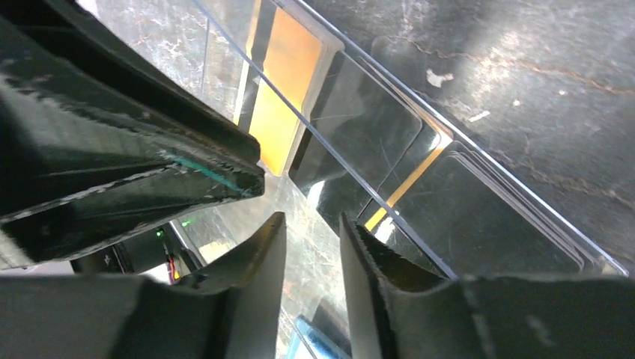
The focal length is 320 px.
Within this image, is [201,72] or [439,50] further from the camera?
[201,72]

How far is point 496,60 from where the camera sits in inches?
4.35

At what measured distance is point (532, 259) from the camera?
12.1 cm

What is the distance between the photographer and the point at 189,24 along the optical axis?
267 millimetres

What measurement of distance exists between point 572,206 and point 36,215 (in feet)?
0.582

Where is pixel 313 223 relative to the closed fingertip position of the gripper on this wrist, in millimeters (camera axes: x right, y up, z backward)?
(-1, -12, -71)

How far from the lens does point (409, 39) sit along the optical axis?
0.430ft

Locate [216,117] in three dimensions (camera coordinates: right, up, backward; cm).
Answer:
(-3.9, 2.5, -12.7)

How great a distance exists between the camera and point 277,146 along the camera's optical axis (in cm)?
22.4

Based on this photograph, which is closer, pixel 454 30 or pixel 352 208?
pixel 454 30

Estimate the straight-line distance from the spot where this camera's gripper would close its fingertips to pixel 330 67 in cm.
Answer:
7.8

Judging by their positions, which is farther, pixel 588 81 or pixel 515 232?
pixel 515 232

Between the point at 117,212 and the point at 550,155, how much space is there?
152mm

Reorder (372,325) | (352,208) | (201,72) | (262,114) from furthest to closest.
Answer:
1. (201,72)
2. (262,114)
3. (352,208)
4. (372,325)

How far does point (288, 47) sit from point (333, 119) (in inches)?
2.01

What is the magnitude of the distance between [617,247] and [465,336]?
0.349 feet

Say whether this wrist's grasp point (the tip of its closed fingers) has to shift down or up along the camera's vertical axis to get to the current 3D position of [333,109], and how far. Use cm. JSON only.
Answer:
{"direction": "up", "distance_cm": 5.6}

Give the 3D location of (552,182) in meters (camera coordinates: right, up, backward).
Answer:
(0.080, -0.001, -0.109)

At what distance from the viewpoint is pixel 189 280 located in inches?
2.81

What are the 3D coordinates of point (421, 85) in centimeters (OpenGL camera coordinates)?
(4.4, 3.9, -13.3)

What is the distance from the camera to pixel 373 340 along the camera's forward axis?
61 millimetres

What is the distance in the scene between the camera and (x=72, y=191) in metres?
0.098

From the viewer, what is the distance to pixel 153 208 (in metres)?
0.120

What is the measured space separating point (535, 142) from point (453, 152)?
2.9cm

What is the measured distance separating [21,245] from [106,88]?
0.056 m

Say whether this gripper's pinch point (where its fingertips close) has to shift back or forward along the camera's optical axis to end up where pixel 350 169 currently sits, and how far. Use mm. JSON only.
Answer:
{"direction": "forward", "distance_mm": 29}

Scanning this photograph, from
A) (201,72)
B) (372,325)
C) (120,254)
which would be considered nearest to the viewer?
(372,325)
